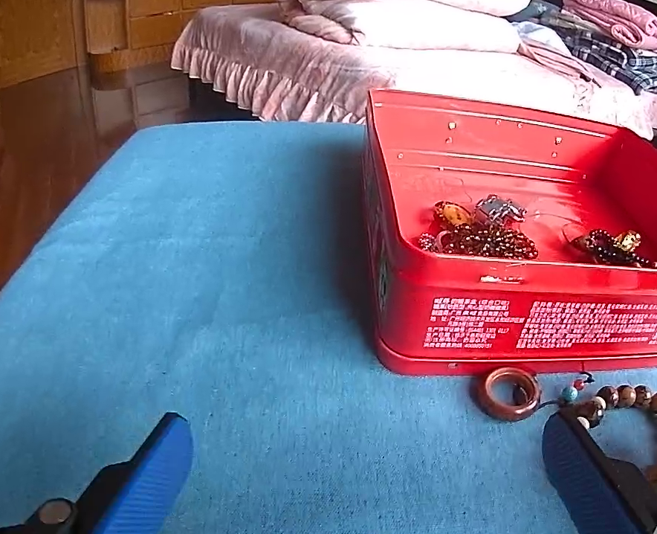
Question: Which one is farther, camera-wise: the spot at column 447, row 14 or the spot at column 350, row 438?
Answer: spot at column 447, row 14

Question: Find the distance between the spot at column 460, row 194 and the camera. [centimetres] Digits only.
Answer: 35

Question: How far is the spot at column 635, row 314 from me, looking through this camera? [centimetres] Digits only.
Answer: 18

